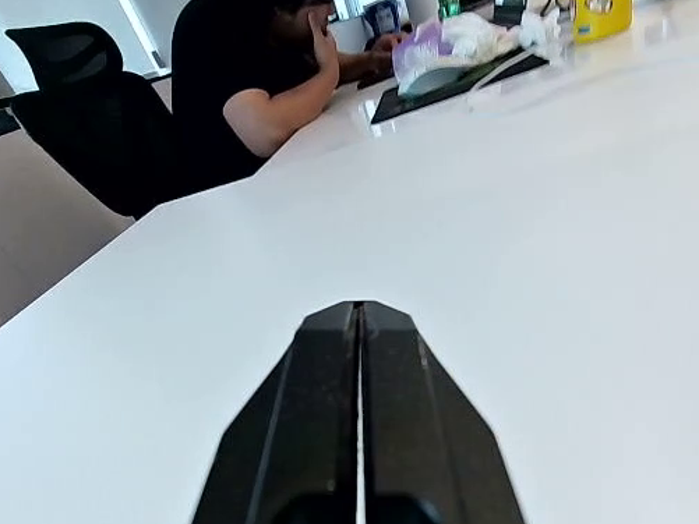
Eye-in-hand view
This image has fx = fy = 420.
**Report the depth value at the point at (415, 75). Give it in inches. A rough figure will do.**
around 26 in

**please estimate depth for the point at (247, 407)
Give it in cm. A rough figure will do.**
around 6 cm

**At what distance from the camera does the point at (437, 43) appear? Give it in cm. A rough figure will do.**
around 72 cm

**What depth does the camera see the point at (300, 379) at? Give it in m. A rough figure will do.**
around 0.07 m

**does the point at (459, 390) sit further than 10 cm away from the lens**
no

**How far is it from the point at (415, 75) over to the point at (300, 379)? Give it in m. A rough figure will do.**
around 0.68 m

